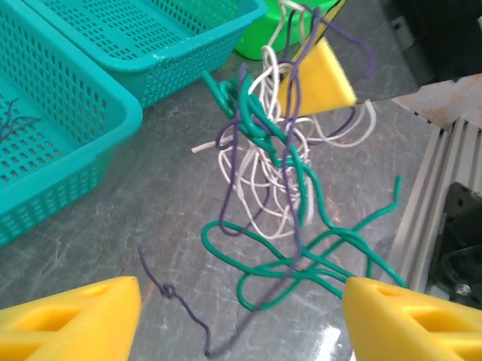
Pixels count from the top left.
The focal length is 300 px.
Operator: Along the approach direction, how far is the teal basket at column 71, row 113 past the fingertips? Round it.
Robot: 23 cm
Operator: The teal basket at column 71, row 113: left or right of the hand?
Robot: left
